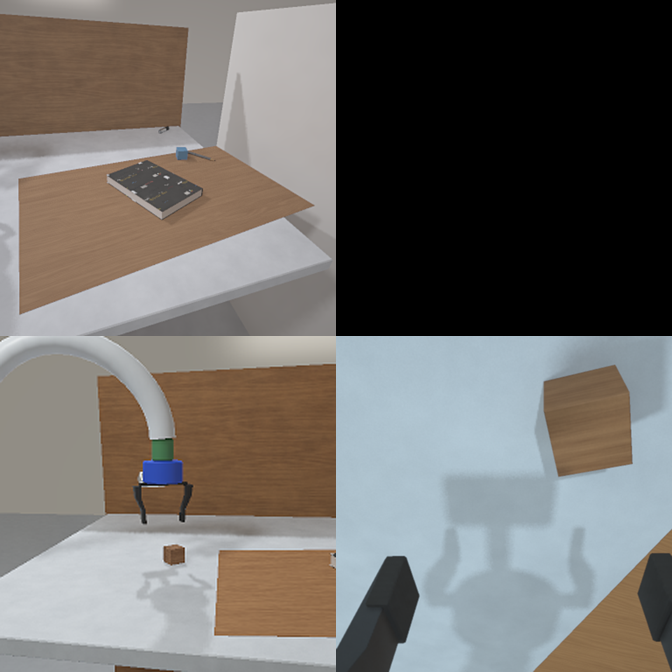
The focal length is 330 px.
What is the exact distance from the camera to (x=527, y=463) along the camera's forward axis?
186 mm

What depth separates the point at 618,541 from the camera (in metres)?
0.22

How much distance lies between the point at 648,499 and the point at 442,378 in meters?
0.14

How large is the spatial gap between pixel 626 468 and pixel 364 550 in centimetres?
19.4

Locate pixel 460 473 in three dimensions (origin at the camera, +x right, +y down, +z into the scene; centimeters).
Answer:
(-2.6, -1.8, 19.5)

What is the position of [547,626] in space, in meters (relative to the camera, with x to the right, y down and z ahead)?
(0.040, 0.114, 0.300)

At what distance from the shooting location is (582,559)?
0.773 feet

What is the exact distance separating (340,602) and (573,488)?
0.774 ft

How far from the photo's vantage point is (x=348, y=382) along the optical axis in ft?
0.54

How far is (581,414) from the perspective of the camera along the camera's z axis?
0.423 ft

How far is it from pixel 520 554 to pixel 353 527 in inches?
4.68

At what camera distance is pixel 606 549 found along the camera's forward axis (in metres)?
0.23

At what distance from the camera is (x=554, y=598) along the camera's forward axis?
27.0 cm

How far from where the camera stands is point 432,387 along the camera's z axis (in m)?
0.16

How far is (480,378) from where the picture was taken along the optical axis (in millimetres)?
157

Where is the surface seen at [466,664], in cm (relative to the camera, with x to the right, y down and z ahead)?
(-4.1, 17.7, 36.5)
